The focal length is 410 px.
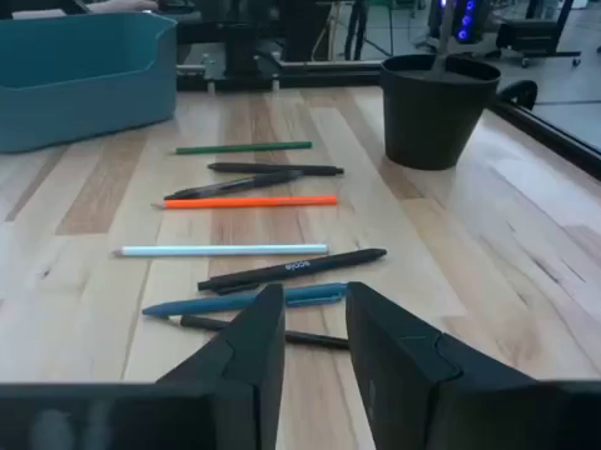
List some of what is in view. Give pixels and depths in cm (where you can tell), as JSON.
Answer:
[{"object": "thin dark pencil", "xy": [316, 340], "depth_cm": 25.1}, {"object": "blue-grey pen", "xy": [238, 303]}, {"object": "black pen", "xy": [294, 270], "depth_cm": 30.0}]

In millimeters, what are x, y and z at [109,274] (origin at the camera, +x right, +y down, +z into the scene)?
(-144, 37, 296)

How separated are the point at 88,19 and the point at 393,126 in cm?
46.4

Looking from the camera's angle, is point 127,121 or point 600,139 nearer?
point 127,121

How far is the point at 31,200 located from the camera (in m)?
0.376

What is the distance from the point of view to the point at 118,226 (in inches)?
13.65

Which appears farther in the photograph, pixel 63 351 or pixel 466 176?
pixel 466 176

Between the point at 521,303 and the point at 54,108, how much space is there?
19.71 inches

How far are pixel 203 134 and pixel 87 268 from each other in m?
0.269

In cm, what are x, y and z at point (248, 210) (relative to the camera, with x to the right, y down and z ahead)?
(-4.9, -1.3, 37.5)

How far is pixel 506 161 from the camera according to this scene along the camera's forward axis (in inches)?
18.82

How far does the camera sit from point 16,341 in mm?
242

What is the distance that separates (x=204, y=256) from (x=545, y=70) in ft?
16.353

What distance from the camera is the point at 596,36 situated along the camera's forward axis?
15.941 ft

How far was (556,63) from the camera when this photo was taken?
4.569 meters

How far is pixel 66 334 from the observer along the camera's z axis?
249mm

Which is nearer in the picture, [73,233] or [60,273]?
[60,273]

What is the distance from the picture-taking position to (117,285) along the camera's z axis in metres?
0.287
